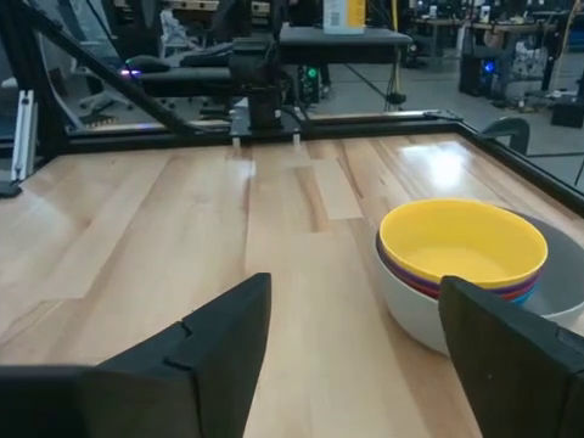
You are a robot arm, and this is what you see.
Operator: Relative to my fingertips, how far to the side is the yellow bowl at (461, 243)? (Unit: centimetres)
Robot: Right: 10.1 centimetres
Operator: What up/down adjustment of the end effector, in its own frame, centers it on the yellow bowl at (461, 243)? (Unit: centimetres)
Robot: Down: 7.6 centimetres
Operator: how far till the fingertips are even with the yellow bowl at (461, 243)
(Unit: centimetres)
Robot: 20.5 centimetres
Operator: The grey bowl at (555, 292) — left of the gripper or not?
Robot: No
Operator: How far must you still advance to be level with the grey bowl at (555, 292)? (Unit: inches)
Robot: 6.4 inches
